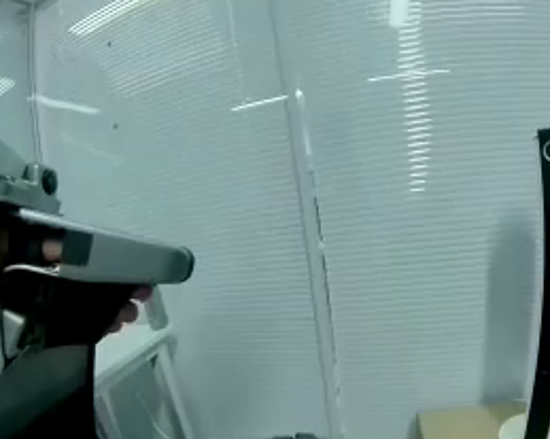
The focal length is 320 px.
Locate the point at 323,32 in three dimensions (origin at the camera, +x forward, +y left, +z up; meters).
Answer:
(0.981, -0.150, 0.601)

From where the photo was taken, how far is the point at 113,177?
121.6 cm

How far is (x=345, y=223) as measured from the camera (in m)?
0.997

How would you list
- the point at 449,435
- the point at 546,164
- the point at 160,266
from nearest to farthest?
the point at 160,266 < the point at 546,164 < the point at 449,435

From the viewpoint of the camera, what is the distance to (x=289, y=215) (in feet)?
3.411

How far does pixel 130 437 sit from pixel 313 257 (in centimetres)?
135.1

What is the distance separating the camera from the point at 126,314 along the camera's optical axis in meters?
0.229

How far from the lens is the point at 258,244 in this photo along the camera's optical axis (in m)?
1.072

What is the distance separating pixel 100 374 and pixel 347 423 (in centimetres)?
87.7

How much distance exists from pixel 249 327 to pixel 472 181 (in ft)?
2.898

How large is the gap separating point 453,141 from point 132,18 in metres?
1.251

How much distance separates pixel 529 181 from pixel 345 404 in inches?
38.48

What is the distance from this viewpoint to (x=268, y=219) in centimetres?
105.8

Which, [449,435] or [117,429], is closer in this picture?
[449,435]

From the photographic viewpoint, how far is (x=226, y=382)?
1143 mm

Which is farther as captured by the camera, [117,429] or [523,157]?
[117,429]

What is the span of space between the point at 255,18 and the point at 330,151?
0.529 meters

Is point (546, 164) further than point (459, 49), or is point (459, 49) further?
point (459, 49)

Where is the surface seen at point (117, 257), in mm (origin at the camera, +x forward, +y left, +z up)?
(168, 87, -19)

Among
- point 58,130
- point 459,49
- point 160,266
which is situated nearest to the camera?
point 160,266

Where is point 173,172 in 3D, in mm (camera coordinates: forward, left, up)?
(1140, 363, 172)

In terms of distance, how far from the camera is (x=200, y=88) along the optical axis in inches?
43.14

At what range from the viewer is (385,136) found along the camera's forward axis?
3.123 feet
